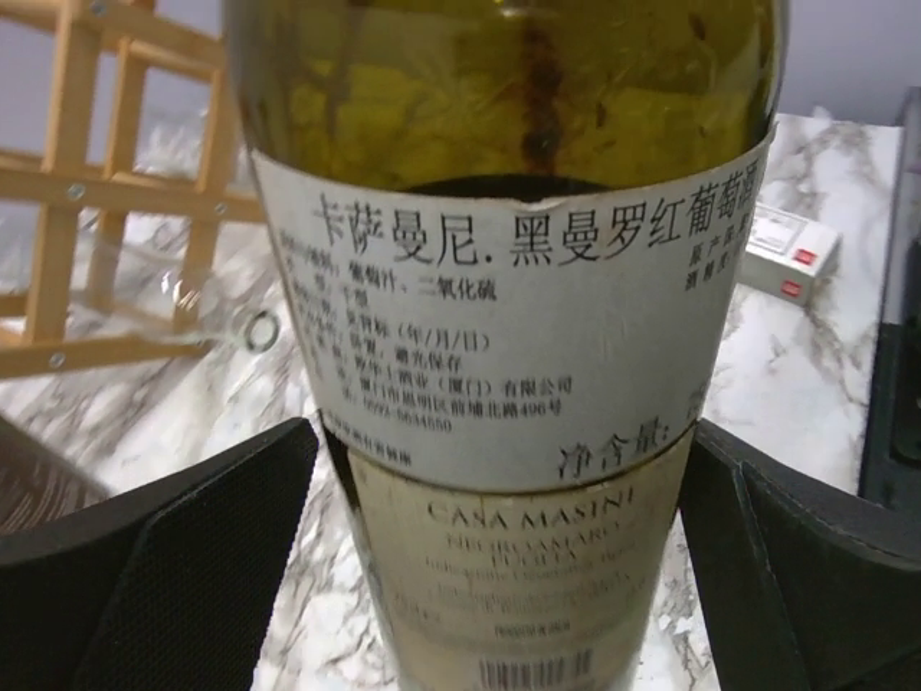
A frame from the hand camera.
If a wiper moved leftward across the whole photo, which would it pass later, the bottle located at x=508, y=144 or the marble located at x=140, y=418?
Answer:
The marble.
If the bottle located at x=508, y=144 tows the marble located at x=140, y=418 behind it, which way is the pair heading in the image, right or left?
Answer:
Right.
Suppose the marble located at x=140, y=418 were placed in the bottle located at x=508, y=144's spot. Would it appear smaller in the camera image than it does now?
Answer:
No.
